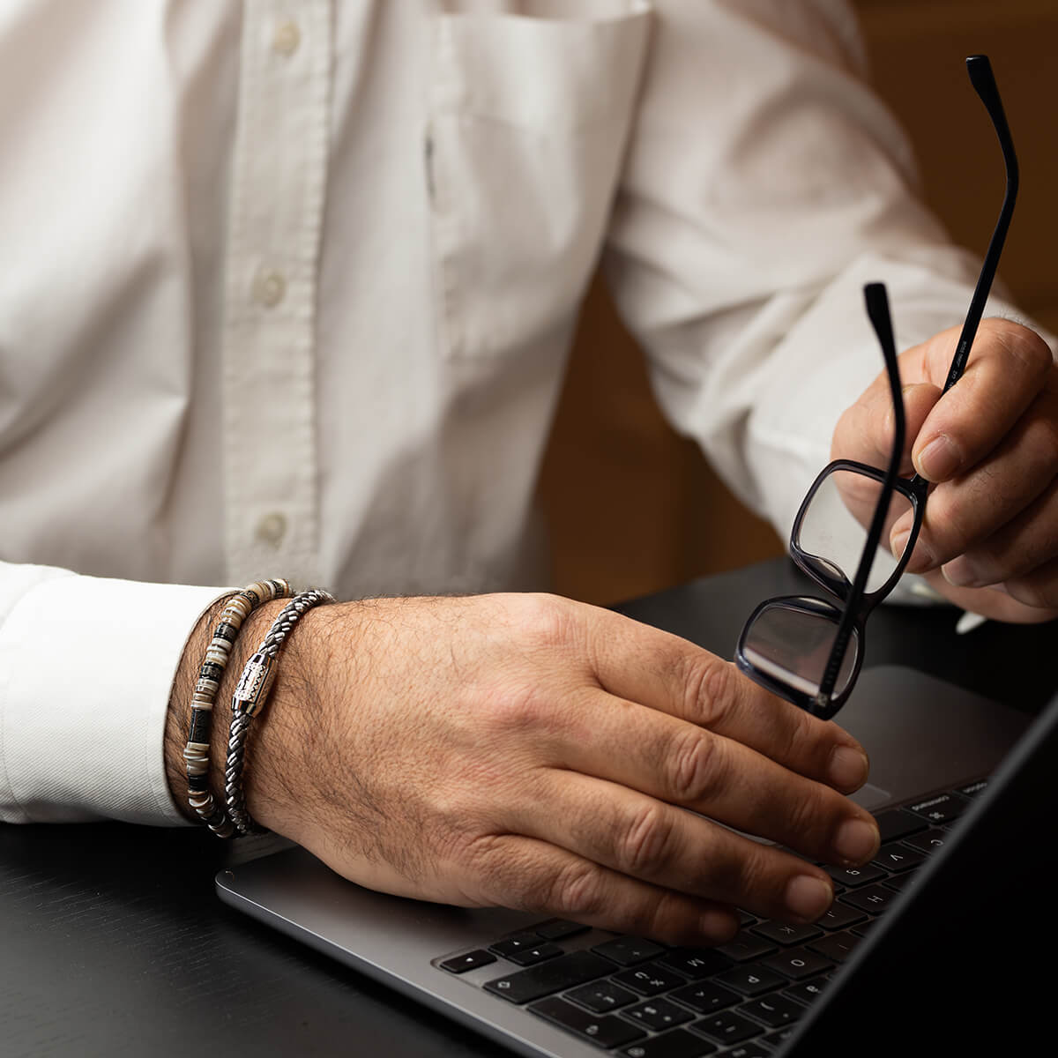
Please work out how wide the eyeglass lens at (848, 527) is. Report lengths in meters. 0.045 m
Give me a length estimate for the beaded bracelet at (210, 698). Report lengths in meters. 0.069 m
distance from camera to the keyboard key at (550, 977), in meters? 0.499 m
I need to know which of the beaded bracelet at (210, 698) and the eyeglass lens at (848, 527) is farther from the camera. the eyeglass lens
